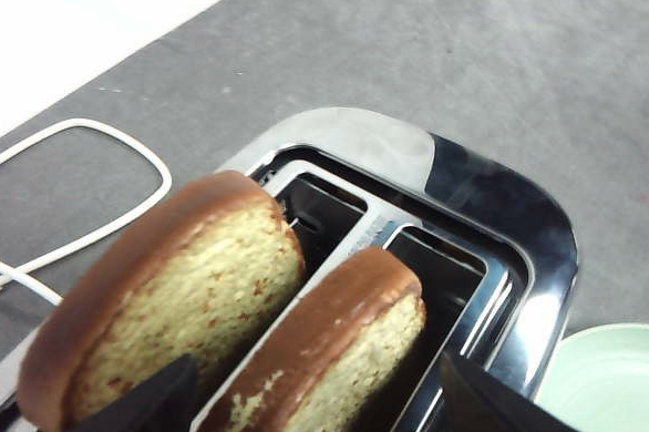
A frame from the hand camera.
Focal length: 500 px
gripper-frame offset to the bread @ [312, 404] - Left: 0.3 cm; down: 1.1 cm; back: 0.1 cm
